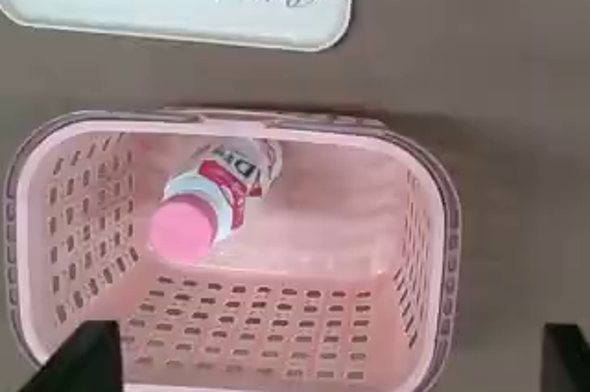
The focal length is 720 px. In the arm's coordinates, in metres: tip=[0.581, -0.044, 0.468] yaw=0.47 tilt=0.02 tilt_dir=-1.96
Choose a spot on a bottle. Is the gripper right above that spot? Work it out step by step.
Bottle: at (209, 197)
Going straight down, the gripper lands at: (382, 84)
Gap right in the picture ≈ -0.106 m
Gap up in the picture ≈ -0.050 m
Picture right, in the arm's axes = (cos(yaw), sin(yaw)) = (cos(0.47), sin(0.47)) = (0.892, 0.453)
Picture up, in the arm's axes = (-sin(yaw), cos(yaw)) = (-0.453, 0.892)
Move = gap right × picture right + gap up × picture up = -0.106 × (0.892, 0.453) + (-0.050) × (-0.453, 0.892) = (-0.072, -0.093) m
New position = tip + move = (0.581, -0.044) + (-0.072, -0.093) = (0.509, -0.137) m
Length of the move = √((-0.072)² + (-0.093)²) = 0.118 m
Lined up (within 0.02 m)? 0.118 ≥ 0.02, so no
